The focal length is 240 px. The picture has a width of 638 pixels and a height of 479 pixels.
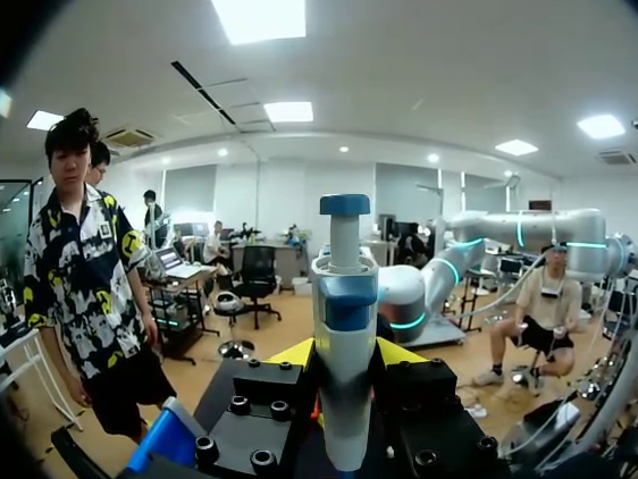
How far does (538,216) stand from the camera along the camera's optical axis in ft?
1.422

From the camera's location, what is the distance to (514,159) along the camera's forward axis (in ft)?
11.677

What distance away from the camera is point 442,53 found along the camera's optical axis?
4.361ft

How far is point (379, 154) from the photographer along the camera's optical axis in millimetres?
4582

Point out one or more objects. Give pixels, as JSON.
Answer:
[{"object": "pipette", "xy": [345, 305]}]

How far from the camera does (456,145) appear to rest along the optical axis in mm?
3607

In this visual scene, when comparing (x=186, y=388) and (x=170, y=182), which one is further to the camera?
(x=170, y=182)

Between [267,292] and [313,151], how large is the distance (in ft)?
9.886

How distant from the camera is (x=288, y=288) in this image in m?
3.956

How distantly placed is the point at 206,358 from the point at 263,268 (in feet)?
5.310

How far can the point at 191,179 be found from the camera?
5.243 metres

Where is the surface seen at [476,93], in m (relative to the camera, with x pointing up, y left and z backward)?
(1.581, -1.600, -1.793)

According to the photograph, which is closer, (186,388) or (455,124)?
(186,388)

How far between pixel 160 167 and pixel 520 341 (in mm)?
6892

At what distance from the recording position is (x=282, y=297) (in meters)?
3.605

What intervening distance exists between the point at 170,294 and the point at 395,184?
4990mm

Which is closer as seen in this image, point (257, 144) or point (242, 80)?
point (242, 80)

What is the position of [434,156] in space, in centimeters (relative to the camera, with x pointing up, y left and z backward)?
(167.2, -222.2, -415.0)
